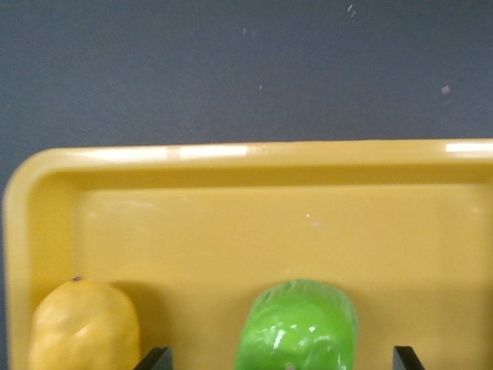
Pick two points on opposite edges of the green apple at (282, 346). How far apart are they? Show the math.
True size ≈ 5.7 cm
Edges: (240, 336), (353, 364)
Apparent size = √((353 - 240)² + (364 - 336)²) = 116 px
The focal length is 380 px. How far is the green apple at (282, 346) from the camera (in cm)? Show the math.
Depth = focal length · true size / apparent size = 380 · 5.7 / 116 = 18.7 cm
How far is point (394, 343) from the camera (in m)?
0.250
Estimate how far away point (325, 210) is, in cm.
24.9
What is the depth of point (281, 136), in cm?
25.0
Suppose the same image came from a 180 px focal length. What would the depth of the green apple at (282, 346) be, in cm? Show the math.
Depth = focal length · true size / apparent size = 180 · 5.7 / 116 = 8.8 cm
